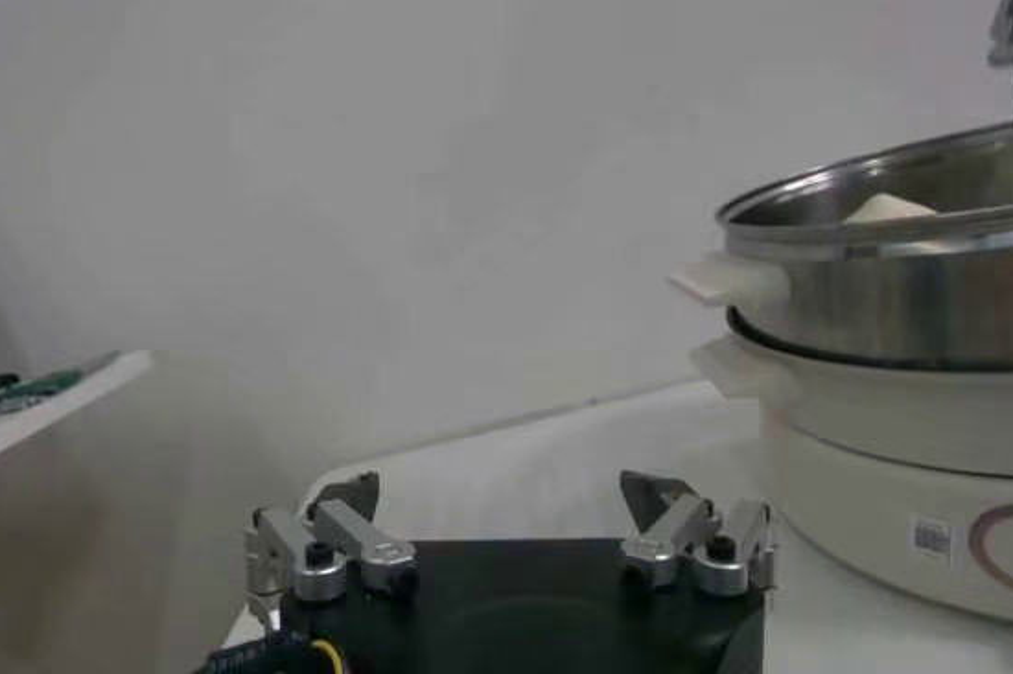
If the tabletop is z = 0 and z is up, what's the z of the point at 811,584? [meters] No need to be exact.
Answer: It's 0.00 m up.
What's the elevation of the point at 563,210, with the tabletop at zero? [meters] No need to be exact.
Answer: Its height is 0.23 m.
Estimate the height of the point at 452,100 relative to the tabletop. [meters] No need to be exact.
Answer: It's 0.37 m up.
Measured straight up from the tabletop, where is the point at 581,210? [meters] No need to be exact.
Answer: Its height is 0.22 m.
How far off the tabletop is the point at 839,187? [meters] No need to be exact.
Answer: It's 0.20 m up.
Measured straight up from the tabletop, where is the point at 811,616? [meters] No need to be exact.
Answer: It's 0.00 m up.
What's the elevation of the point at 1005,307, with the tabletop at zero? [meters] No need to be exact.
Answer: Its height is 0.17 m.
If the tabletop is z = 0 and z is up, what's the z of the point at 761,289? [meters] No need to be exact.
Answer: Its height is 0.19 m.
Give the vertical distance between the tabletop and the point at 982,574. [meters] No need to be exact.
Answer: It's 0.03 m up.
